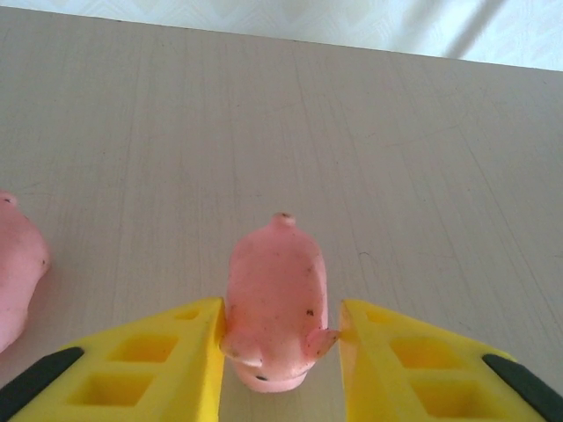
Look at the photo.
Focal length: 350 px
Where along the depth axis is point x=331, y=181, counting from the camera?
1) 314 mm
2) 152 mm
2) 152 mm
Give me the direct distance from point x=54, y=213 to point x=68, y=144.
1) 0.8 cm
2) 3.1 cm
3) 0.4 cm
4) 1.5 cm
2) 3.1 cm
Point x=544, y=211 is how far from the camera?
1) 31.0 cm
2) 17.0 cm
2) 17.0 cm
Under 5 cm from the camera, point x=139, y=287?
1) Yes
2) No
2) No
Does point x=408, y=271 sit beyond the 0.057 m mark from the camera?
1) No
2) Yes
2) Yes
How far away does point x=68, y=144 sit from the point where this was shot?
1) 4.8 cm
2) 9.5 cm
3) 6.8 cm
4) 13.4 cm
4) 13.4 cm
